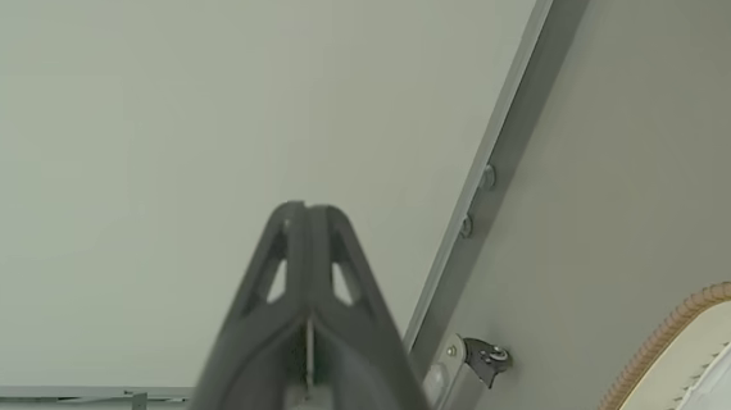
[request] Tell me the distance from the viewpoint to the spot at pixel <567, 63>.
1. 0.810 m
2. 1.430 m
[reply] 1
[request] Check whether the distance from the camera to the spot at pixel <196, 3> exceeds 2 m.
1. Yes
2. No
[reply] 2
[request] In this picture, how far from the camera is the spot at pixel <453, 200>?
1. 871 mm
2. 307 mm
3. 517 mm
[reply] 1
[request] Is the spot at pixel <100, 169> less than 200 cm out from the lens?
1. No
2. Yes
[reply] 2
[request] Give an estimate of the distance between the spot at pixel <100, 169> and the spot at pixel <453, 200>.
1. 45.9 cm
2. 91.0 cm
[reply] 1
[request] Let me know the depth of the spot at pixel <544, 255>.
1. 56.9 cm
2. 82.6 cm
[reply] 2
